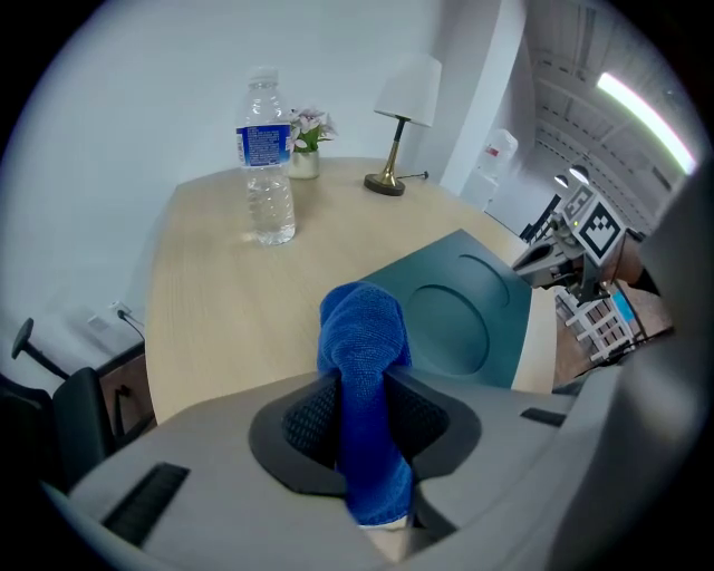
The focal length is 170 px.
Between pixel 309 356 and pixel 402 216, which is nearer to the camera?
pixel 309 356

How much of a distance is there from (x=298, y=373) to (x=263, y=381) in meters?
0.033

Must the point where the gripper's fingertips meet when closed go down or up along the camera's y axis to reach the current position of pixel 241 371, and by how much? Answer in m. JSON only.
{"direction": "down", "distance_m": 0.030}

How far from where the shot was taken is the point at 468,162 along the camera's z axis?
1.007 meters

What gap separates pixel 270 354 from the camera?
147mm

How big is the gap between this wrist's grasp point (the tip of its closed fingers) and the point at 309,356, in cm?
7.2

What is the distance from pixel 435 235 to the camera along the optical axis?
1.153ft

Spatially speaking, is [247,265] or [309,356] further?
[247,265]

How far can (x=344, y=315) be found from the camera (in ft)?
0.343

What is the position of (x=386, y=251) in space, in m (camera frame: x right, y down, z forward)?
(0.050, -0.054, 0.280)

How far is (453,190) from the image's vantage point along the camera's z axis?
1170mm

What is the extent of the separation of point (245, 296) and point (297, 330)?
0.079 metres

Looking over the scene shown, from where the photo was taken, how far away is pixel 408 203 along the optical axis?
44.6 centimetres

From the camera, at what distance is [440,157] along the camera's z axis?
87.0 cm

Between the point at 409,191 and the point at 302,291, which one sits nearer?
the point at 302,291

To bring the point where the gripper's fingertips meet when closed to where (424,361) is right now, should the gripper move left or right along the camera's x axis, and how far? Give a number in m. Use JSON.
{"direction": "right", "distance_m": 0.037}

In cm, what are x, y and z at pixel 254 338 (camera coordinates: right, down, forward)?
(-10.5, 5.7, 15.3)

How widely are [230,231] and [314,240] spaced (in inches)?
6.03

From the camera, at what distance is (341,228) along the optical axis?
11.83 inches

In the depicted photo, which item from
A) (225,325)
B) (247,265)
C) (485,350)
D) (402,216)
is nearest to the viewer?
(485,350)

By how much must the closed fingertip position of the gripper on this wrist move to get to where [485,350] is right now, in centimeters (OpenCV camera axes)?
(9.8, 0.2, 0.4)

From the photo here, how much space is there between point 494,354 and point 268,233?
30.5 centimetres

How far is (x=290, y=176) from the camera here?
1.389 ft

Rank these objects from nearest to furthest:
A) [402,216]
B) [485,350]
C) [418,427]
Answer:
[418,427] < [485,350] < [402,216]

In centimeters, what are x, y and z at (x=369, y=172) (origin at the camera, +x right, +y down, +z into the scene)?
(4.9, -43.9, 59.2)

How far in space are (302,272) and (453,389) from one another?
0.204 metres

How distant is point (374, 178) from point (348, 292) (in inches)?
18.74
